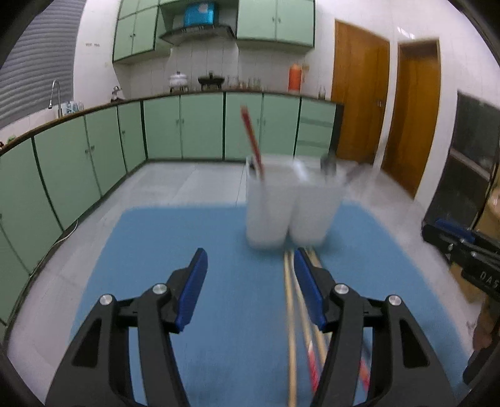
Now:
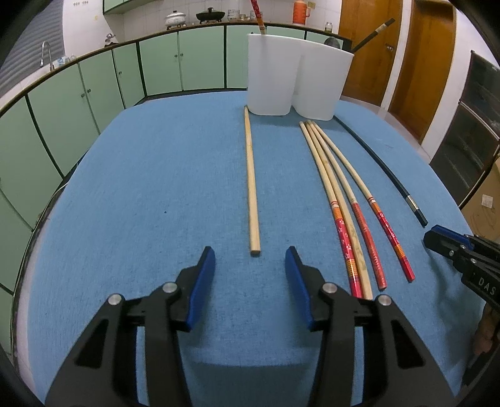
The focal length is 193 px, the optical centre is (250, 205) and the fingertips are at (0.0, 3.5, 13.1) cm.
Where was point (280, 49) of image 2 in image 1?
[278, 195]
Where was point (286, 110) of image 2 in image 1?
[282, 242]
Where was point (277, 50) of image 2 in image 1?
[274, 196]
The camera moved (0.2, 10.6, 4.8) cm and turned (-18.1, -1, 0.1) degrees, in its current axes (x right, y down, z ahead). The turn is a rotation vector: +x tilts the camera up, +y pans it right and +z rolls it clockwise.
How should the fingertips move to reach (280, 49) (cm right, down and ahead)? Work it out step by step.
Match in image 1: (278, 195)
Lens distortion: too large to triangulate
Depth ~ 17.9 cm
Right of the camera ~ 3.7 cm
Down from the camera ~ -19.4 cm
Offset = (right, down, depth) - fingertips = (3.7, -19.4, 17.9) - (0.0, 3.5, 13.1) = (3.7, -22.9, 4.8) cm
If I closed now, would that point be between the fingertips? no
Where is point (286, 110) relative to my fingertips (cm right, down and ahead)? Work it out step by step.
Match in image 1: (282, 242)
Lens distortion: too large to triangulate
Depth ~ 26.3 cm
Right of the camera ~ 5.4 cm
Down from the camera ~ -14.3 cm
Offset = (right, down, depth) - fingertips = (5.4, -14.3, 26.3) - (0.0, 3.5, 13.1) = (5.4, -17.8, 13.2) cm
If I closed now, would that point be between the fingertips? no
